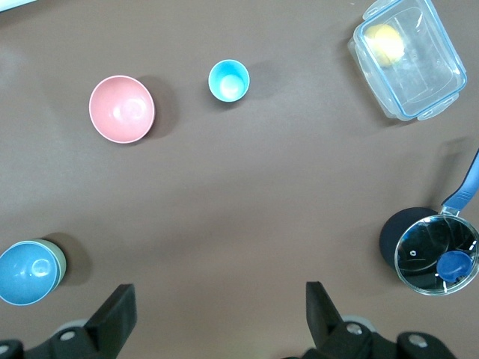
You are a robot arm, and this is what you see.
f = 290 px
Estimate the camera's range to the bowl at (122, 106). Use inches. 24.6 inches
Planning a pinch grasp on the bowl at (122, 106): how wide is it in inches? 5.3 inches
